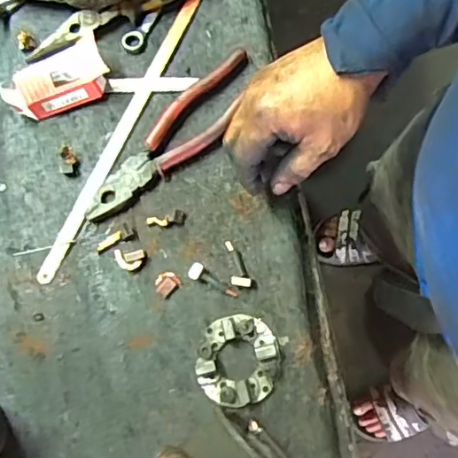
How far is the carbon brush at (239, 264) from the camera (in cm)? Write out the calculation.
Opposite edges: (225, 241), (246, 288)
Physical size across the line of sight ≈ 4.4 cm
Apparent size = √((246 - 225)² + (288 - 241)²) = 51 px
Focal length ≈ 580 px
Depth = focal length · physical size / apparent size = 580 · 4.4 / 51 = 50.0 cm
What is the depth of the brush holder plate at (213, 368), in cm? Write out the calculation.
Opposite edges: (238, 314), (238, 409)
Physical size across the line of sight ≈ 7.7 cm
Apparent size = 409 - 314 = 95 px
Depth = focal length · physical size / apparent size = 580 · 7.7 / 95 = 47.0 cm
